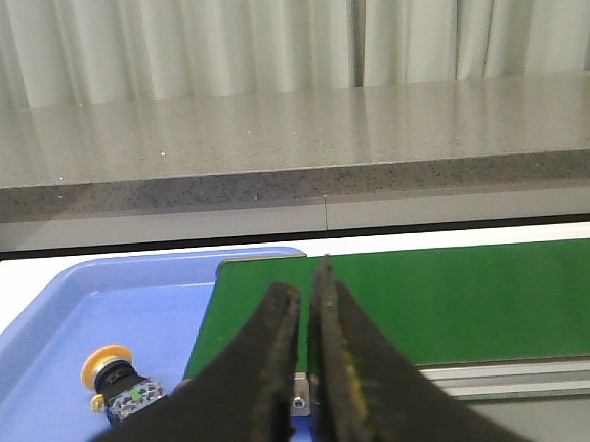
Weighing the blue tray seen at (41, 334) against the button seen at (119, 386) for camera distance, the nearer is the button.
The camera sees the point at (201, 9) at a depth of 108.8 cm.
The camera is separated from the point at (487, 166) by 58.7 cm.
The point at (27, 325) sits 45.2 cm from the camera.
Seen from the camera, of the point at (119, 103) and the point at (328, 350) the further one is the point at (119, 103).
The camera is separated from the point at (560, 307) by 34.0 cm.
The segment joining the blue tray seen at (41, 334) and the button seen at (119, 386) has a length of 14.3 cm.
